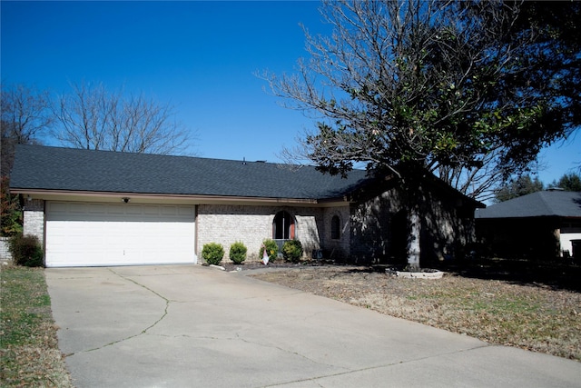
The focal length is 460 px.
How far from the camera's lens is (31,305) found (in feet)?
31.0

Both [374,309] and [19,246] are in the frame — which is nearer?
[374,309]

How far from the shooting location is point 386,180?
835 inches

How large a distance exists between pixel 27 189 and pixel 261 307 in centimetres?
1035

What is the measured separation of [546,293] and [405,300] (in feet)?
13.0

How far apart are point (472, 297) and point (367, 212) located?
9823 mm

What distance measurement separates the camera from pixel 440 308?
995 cm

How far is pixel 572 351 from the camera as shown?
22.3 feet

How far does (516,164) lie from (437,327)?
10989 millimetres

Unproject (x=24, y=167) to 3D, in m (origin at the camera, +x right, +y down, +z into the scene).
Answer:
(-10.01, -0.99, 17.42)

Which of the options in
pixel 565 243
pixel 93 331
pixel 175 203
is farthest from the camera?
pixel 565 243

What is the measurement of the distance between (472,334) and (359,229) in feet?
42.0

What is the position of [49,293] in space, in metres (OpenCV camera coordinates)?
(-5.79, 2.40, 11.14)

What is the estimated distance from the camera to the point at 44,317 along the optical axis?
8398 mm

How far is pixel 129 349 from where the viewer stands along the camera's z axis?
6621 millimetres

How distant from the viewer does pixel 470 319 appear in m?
8.90

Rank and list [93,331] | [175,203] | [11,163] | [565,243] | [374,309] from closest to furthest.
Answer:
[93,331], [374,309], [175,203], [565,243], [11,163]

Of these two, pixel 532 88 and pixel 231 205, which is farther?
pixel 231 205

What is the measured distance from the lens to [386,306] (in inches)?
401

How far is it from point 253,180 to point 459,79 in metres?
10.6

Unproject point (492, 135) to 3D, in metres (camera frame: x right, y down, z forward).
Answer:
(6.22, -1.79, 14.27)

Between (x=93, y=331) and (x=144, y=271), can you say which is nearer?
(x=93, y=331)

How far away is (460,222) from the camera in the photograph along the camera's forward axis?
23.7m
